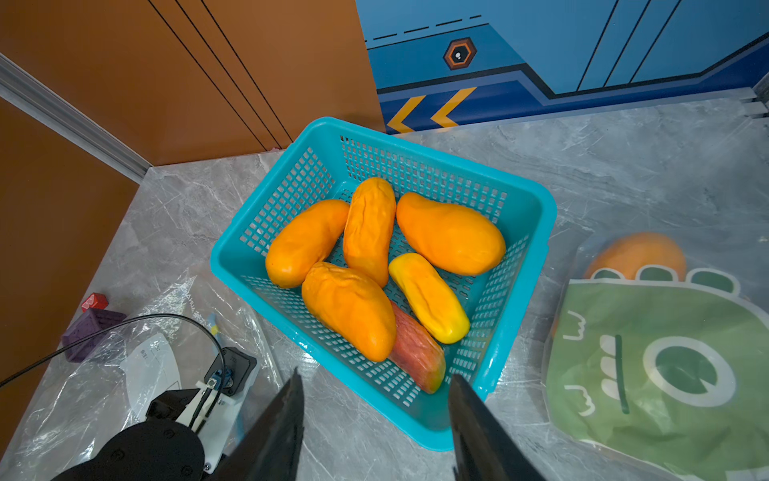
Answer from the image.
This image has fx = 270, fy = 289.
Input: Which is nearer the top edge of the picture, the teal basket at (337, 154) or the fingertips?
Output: The teal basket at (337, 154) is closer to the top edge than the fingertips.
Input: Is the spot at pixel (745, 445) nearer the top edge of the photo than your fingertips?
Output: No.
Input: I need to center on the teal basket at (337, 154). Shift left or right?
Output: Looks like left.
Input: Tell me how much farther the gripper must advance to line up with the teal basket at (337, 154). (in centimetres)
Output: I'd say 38.5 centimetres.
